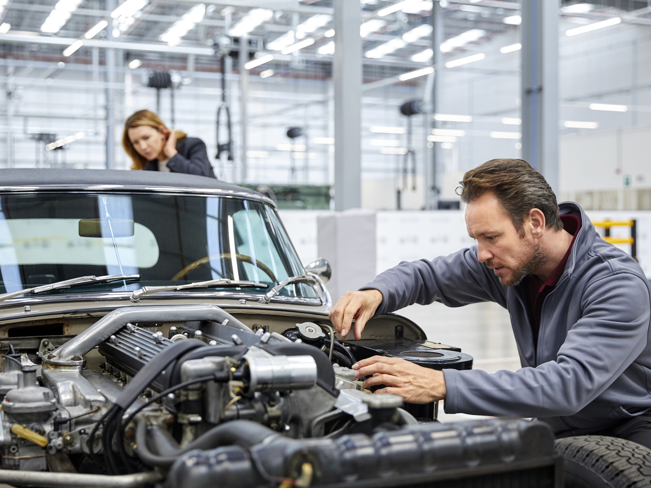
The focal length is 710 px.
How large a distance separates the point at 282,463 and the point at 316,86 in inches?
1140

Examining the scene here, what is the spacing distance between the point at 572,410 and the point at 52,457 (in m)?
1.50

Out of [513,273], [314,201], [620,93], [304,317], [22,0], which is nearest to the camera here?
[513,273]

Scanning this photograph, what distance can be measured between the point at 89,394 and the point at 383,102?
1127 inches

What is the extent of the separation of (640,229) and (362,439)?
45.4 ft

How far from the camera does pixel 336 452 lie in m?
1.39

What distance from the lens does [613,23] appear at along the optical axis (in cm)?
1452

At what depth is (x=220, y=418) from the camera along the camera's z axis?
1.71 meters

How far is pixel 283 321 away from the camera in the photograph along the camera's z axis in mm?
2865

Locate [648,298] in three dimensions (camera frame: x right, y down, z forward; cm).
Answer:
(100, 17, 220)

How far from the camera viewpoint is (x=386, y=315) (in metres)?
2.87

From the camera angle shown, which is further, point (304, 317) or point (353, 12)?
point (353, 12)

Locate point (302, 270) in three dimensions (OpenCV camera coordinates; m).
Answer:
(-0.11, 0.13, 3.34)

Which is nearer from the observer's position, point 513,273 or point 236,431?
point 236,431

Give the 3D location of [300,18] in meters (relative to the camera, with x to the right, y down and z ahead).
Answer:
(-0.68, -6.26, 19.69)

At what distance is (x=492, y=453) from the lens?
4.93 ft

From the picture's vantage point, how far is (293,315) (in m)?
2.86

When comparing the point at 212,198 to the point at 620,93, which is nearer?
the point at 212,198

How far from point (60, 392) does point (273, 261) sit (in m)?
1.37

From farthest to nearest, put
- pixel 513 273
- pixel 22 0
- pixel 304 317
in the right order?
pixel 22 0 > pixel 304 317 > pixel 513 273

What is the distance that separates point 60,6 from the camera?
14099 mm

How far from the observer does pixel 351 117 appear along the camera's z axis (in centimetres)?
774

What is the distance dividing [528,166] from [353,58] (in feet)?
18.7
